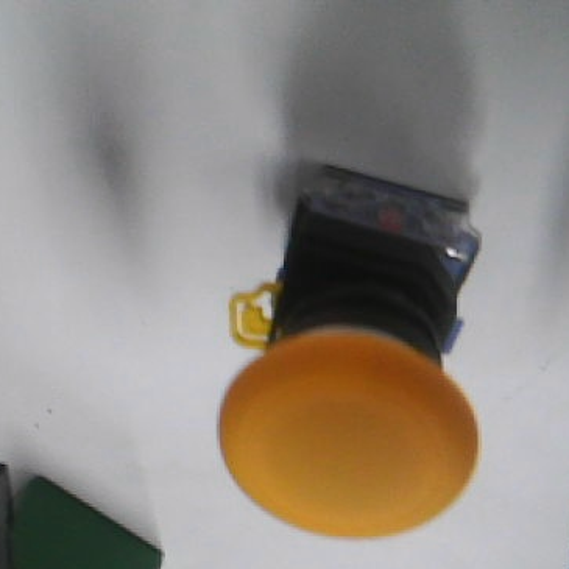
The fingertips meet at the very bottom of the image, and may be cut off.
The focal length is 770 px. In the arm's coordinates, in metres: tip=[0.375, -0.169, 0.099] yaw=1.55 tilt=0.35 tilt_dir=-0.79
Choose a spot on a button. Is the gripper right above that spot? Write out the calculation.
Button: at (354, 426)
Where the gripper would land: (359, 331)
Error right in the image ≈ 0.008 m
Error up in the image ≈ 0.031 m, after correcting for the viewing angle (in raw pixels, the point is below the landing spot)
Image right, in the arm's axes = (cos(yaw), sin(yaw)) = (cos(1.55), sin(1.55)) = (0.021, 1.000)
Image up, in the arm's axes = (-sin(yaw), cos(yaw)) = (-1.000, 0.021)
Move = error right * image right + error up * image up = 0.008 * (0.021, 1.000) + 0.031 * (-1.000, 0.021) = (-0.031, 0.009) m
Goal = tip + move = (0.375, -0.169) + (-0.031, 0.009) = (0.344, -0.160) m
Distance to move = sqrt((-0.031)^2 + 0.009^2) = 0.032 m
Lined up (within 0.02 m)? 0.032 >= 0.02, so no
